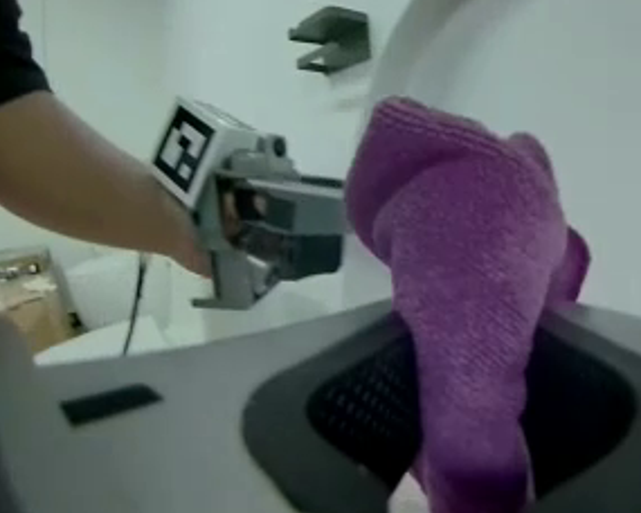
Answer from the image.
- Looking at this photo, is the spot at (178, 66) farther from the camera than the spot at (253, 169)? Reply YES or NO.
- YES
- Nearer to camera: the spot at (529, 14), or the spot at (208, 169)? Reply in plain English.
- Out of the spot at (529, 14) and the spot at (208, 169), closest to the camera is the spot at (529, 14).
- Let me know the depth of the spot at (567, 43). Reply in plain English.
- Looking through the camera, the spot at (567, 43) is about 0.159 metres away.
